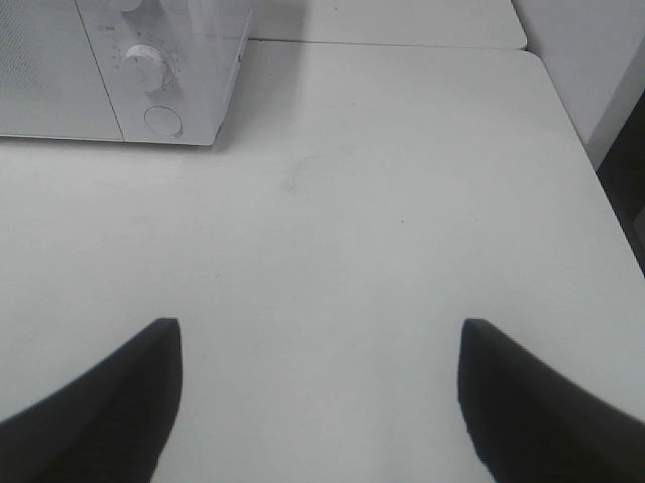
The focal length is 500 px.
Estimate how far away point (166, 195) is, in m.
0.495
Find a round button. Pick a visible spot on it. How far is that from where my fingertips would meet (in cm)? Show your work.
Where the fingertips would meet: pixel (323, 352), depth ≈ 12.0 cm
Round button: pixel (162, 120), depth ≈ 49.7 cm
Ahead = object depth - fingertip depth = 49.7 - 12.0 = 37.7 cm
Right of the fingertips ≈ -15.7 cm
Down from the fingertips ≈ -13.1 cm
Distance = sqrt(ahead^2 + right^2 + down^2) = sqrt(37.7^2 + (-15.7)^2 + (-13.1)^2) = 42.9 cm
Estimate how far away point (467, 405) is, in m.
0.115
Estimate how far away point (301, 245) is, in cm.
45.6
